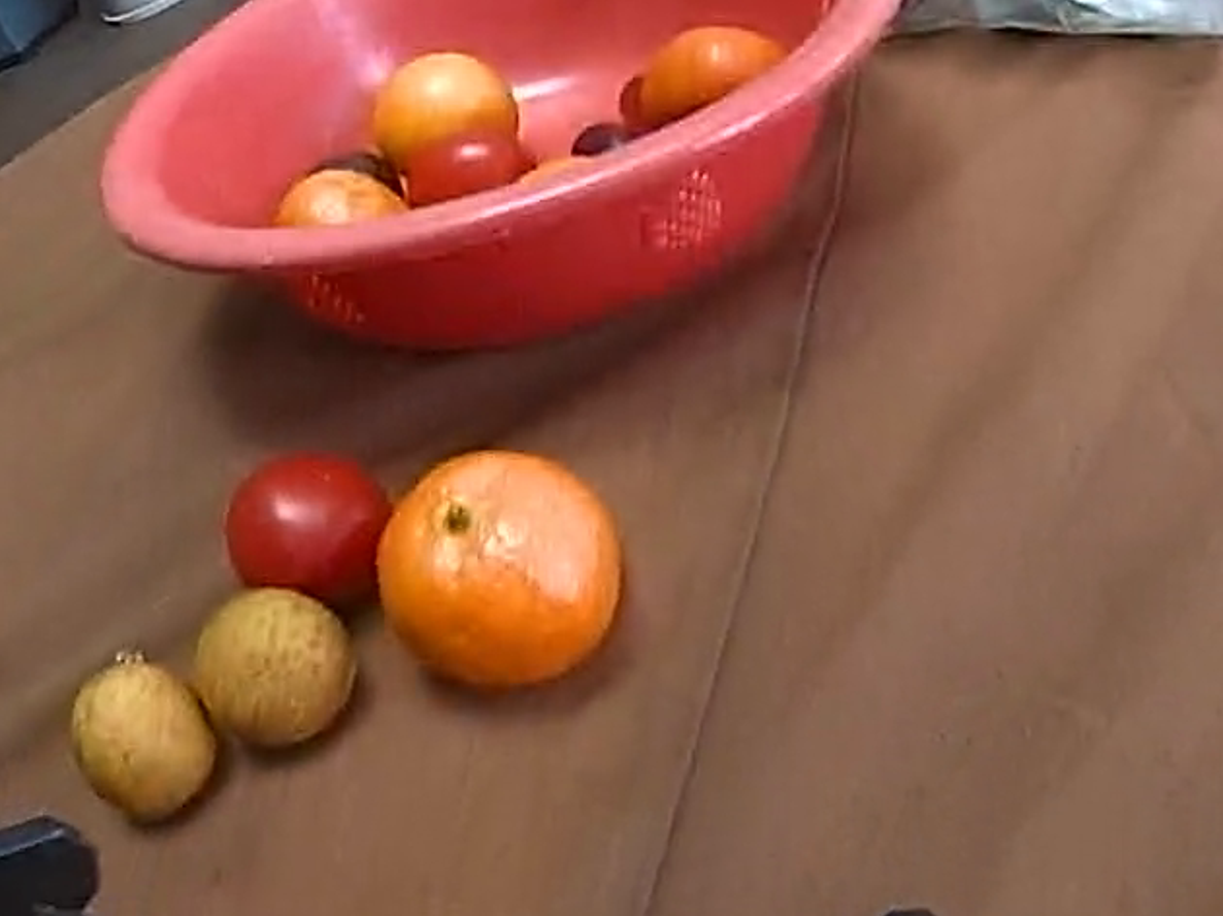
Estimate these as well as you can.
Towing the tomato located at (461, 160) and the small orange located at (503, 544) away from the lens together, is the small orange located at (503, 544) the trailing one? yes
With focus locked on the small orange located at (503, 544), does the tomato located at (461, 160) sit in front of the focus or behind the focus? behind the focus
